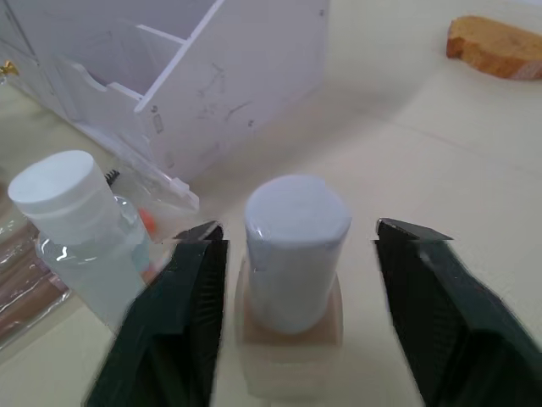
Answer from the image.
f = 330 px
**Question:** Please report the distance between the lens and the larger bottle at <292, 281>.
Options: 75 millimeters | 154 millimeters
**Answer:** 75 millimeters

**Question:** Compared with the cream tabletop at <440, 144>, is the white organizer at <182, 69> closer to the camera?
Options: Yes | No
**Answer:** Yes

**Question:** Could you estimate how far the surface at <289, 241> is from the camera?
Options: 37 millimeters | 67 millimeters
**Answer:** 67 millimeters

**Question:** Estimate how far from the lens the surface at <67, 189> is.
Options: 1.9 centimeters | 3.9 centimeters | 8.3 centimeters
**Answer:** 8.3 centimeters

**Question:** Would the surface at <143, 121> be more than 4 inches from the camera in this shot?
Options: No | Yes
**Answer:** Yes

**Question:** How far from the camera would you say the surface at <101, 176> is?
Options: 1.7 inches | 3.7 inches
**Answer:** 3.7 inches

